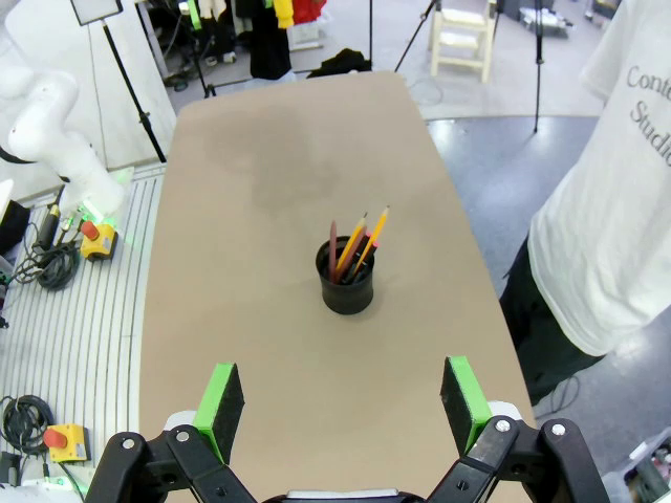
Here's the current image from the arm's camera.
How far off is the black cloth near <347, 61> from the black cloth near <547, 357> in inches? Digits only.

81.4

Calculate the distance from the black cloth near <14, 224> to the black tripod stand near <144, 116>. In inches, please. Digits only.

31.2

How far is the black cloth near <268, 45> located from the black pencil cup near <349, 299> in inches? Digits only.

69.9

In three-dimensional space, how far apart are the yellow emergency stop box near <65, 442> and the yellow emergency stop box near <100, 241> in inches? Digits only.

19.1

